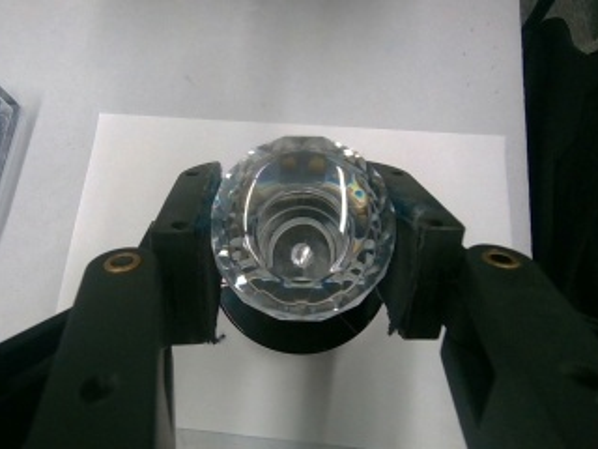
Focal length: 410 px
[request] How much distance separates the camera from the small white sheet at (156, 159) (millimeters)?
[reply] 144 millimeters
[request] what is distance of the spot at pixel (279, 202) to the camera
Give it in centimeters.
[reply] 7.4 centimeters
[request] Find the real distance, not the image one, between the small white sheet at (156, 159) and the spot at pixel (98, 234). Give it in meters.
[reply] 0.033 meters
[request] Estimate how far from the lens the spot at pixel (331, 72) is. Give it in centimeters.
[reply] 15.5 centimeters
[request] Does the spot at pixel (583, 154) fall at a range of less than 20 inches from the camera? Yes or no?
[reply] yes
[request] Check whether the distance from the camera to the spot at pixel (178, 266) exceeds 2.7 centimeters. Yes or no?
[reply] yes
